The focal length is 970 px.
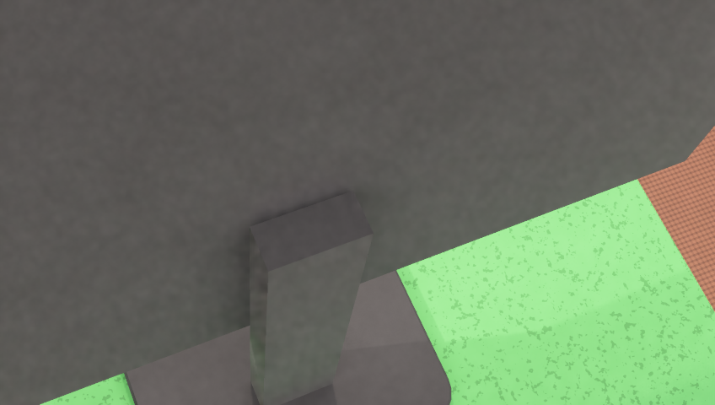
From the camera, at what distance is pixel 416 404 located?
28.13 inches

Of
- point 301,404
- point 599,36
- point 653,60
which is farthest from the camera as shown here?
point 301,404

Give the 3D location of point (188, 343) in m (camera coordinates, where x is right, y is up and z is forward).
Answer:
(-0.102, -0.085, 0.587)

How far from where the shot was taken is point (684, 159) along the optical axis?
26.91 inches

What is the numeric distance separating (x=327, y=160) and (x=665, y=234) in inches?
17.94

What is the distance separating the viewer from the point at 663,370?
755mm

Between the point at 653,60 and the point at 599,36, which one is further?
the point at 653,60

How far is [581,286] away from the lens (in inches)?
30.72

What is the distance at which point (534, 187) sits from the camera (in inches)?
23.70

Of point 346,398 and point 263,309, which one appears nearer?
point 263,309

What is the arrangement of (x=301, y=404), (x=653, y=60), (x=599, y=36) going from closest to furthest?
1. (x=599, y=36)
2. (x=653, y=60)
3. (x=301, y=404)

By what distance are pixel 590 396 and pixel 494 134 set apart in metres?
0.321

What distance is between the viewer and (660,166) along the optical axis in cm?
67.6

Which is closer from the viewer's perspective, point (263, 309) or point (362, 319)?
point (263, 309)

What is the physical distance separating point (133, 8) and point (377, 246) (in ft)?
0.997

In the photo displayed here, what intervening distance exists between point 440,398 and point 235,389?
0.495ft

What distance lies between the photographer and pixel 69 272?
17.12 inches

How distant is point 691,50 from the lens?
1.679 ft

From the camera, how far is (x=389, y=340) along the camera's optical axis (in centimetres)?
73.4

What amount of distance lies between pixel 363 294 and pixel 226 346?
112 mm

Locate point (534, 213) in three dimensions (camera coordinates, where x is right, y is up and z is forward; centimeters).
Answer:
(11.8, -0.8, 64.9)

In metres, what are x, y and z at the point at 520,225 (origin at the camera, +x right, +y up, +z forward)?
(0.134, -0.019, 0.799)

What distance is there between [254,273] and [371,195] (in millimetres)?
74
